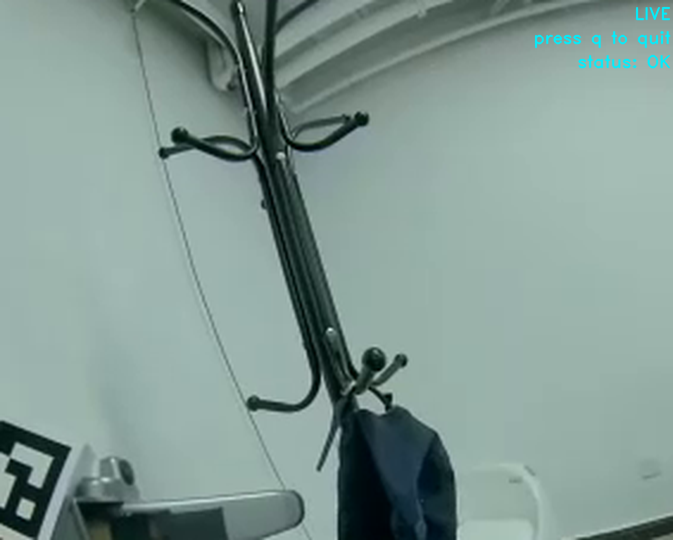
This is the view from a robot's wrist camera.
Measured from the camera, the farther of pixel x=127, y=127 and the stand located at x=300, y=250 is pixel x=127, y=127.
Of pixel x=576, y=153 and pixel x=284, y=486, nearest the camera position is pixel x=284, y=486.
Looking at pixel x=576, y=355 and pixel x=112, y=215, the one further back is pixel x=576, y=355.
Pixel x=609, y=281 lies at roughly 123.9 cm from the camera.
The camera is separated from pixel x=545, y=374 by 127.6 cm.
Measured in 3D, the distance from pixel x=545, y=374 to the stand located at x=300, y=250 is 128.1 cm.
